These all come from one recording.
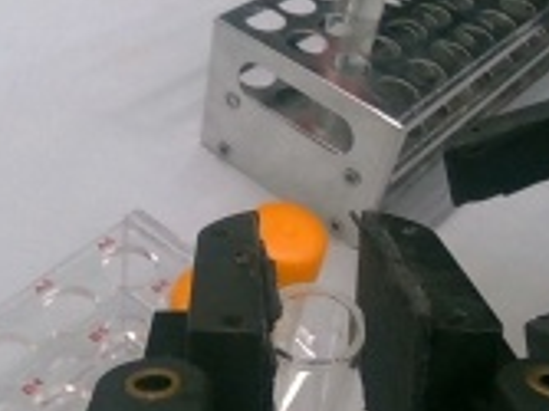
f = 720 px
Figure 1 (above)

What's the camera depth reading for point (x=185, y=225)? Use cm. Approx. 33 centimeters.
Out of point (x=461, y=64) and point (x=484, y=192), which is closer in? Point (x=484, y=192).
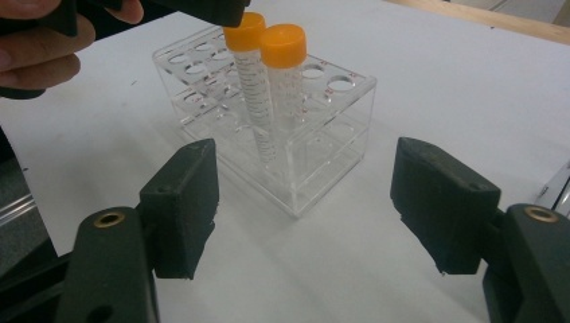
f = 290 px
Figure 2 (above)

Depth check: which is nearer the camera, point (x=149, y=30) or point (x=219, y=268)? Point (x=219, y=268).
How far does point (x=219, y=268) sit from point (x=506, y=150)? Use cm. Approx. 24 centimeters.
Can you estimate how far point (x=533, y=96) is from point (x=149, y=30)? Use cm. Approx. 49 centimeters.
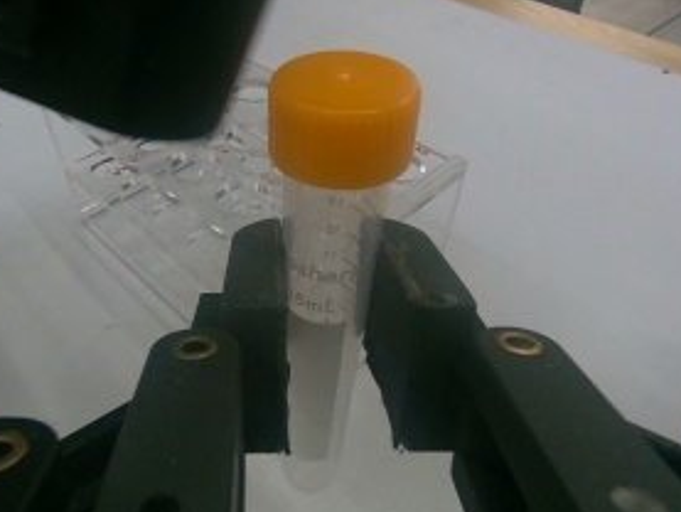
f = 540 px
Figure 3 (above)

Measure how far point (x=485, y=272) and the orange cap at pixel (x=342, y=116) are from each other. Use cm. Approx. 20 centimeters.
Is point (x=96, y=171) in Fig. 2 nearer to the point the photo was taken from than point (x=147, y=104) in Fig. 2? Yes.
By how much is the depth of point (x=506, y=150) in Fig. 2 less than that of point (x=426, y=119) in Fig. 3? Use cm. 10 centimeters.
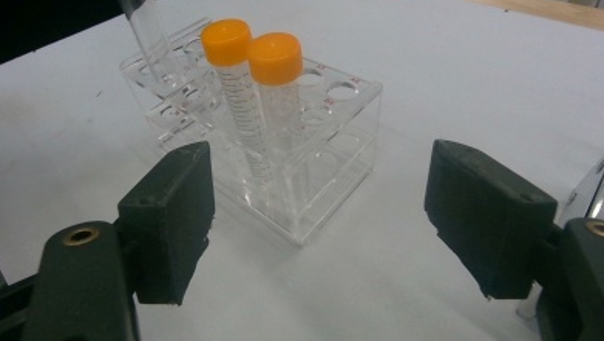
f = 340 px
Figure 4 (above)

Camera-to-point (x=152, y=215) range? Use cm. Approx. 7 centimeters.
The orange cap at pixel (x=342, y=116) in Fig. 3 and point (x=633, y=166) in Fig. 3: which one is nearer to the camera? The orange cap at pixel (x=342, y=116) in Fig. 3.
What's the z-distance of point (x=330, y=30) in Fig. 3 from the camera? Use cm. Approx. 42 centimeters.
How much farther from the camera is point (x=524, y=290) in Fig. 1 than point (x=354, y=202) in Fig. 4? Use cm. 11 centimeters.
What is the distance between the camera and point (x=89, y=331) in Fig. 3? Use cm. Approx. 21 centimeters.
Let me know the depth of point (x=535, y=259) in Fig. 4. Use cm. Approx. 7 centimeters.
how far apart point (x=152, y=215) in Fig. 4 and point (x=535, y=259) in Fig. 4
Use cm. Approx. 8 centimeters.
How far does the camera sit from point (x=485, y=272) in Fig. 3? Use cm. Approx. 25 centimeters.
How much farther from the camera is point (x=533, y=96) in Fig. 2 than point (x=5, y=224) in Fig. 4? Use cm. 4 centimeters.
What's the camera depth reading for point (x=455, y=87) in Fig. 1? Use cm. Approx. 32 centimeters.
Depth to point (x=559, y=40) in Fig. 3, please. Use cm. Approx. 42 centimeters.
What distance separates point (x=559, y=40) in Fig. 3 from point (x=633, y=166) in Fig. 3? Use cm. Approx. 15 centimeters.
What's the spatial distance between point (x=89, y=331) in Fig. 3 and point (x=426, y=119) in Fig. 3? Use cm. Approx. 23 centimeters.
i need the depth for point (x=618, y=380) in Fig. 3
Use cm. Approx. 21 centimeters.
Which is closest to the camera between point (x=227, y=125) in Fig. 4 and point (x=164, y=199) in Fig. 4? Point (x=164, y=199) in Fig. 4.
